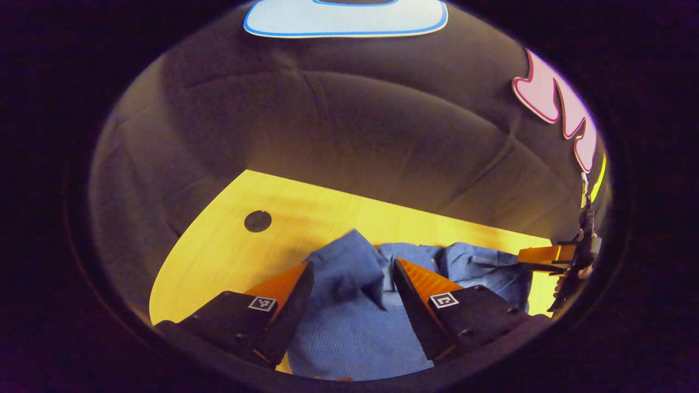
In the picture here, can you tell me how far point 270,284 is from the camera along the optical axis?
92 millimetres

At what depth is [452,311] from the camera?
0.05m

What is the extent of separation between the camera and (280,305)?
0.224ft

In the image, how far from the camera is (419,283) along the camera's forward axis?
0.10 meters

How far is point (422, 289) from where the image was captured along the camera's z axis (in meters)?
0.09
